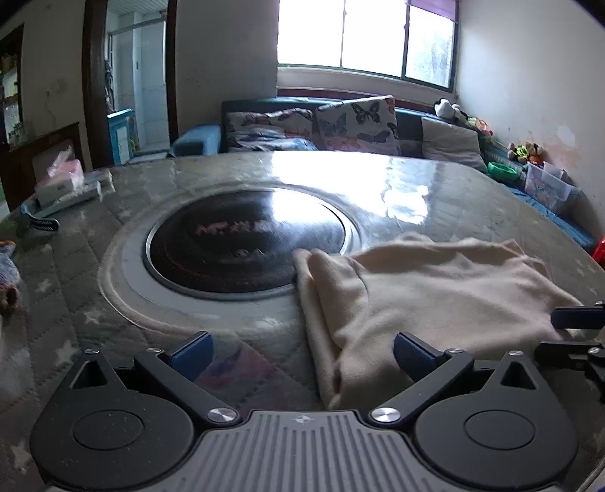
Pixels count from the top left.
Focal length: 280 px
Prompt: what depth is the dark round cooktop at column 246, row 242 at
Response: 0.289 meters

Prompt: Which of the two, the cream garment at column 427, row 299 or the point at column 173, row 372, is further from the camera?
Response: The cream garment at column 427, row 299

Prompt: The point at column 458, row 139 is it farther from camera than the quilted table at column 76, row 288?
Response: Yes

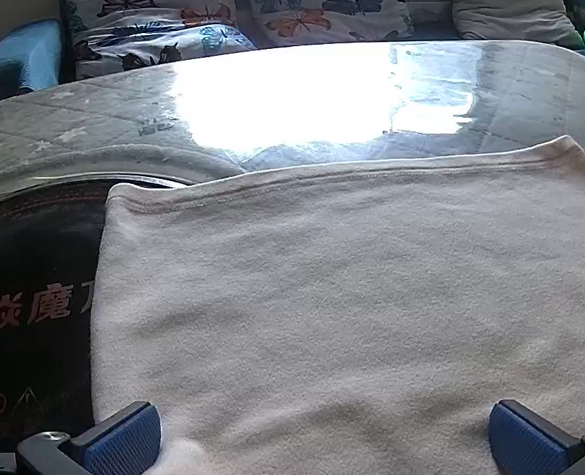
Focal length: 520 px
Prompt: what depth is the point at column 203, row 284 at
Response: 0.209 meters

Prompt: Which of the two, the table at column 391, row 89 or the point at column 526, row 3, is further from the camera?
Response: The point at column 526, row 3

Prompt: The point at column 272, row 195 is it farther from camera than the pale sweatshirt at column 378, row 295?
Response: Yes

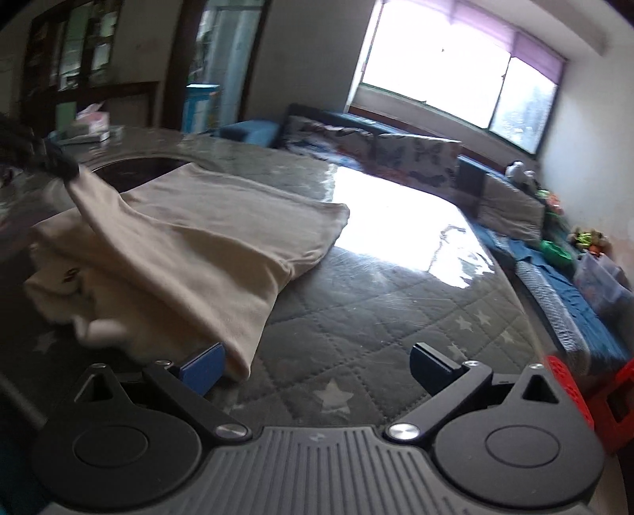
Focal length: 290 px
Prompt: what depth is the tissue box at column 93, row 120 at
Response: 0.521 meters

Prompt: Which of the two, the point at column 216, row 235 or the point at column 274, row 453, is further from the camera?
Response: The point at column 216, row 235

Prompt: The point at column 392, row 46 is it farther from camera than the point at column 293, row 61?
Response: Yes

